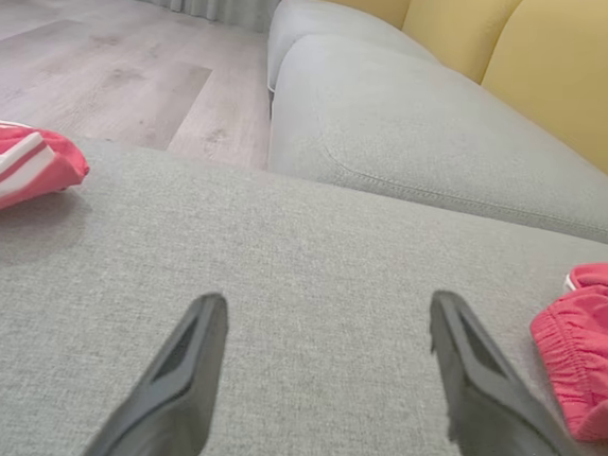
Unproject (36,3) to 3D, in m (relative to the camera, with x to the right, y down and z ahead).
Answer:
(-1.313, -1.103, 2.654)

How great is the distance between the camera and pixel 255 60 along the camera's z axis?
2.67 meters

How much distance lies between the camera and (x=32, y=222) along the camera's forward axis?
0.28 meters

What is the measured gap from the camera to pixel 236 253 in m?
0.29

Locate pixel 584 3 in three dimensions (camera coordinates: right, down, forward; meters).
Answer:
(0.653, -0.524, 1.207)

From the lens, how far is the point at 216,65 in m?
2.42

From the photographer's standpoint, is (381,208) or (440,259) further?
(381,208)

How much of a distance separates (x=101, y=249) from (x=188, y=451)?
21.3cm

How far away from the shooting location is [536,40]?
1.35 meters

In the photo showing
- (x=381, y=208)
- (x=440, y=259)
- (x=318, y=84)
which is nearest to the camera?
(x=440, y=259)

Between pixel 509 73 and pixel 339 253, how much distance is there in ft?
4.43

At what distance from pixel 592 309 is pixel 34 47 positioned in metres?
2.16

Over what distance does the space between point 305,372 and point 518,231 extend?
1.011 ft

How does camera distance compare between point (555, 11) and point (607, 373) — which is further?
point (555, 11)

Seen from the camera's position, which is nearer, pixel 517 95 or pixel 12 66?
pixel 517 95

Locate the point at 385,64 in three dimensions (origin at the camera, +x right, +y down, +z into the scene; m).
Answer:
(0.186, -0.369, 1.195)

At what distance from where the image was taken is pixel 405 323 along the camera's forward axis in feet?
0.89

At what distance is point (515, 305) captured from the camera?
310mm

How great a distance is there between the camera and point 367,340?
0.25 meters

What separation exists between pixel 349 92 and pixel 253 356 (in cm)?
73.0

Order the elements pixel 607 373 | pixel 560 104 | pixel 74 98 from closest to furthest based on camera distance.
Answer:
pixel 607 373 < pixel 560 104 < pixel 74 98

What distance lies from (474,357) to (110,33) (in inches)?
106.28

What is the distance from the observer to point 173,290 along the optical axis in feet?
0.83
